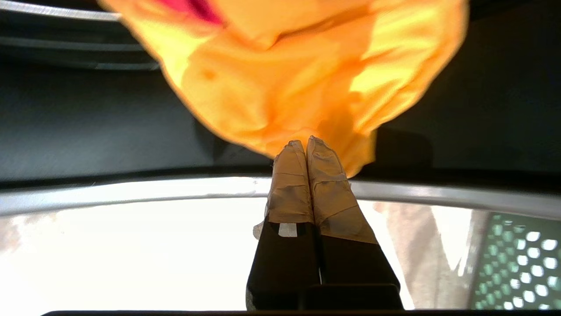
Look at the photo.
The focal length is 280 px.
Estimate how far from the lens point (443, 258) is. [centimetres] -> 54.1 centimetres
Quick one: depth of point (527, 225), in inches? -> 16.5 inches
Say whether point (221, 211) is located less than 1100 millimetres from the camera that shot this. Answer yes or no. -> yes
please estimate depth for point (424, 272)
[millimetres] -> 548 millimetres
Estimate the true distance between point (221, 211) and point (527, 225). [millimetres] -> 514 millimetres
